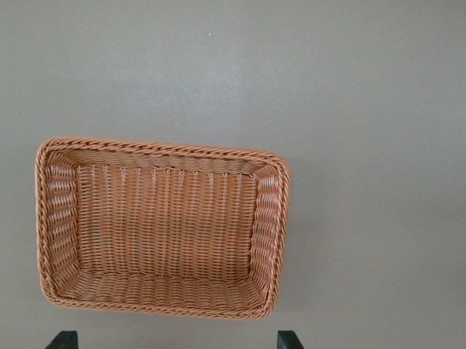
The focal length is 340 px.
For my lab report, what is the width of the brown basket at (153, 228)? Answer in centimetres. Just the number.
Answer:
23.8
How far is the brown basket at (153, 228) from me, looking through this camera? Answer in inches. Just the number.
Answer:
20.5
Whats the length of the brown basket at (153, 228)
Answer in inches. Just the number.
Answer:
13.3
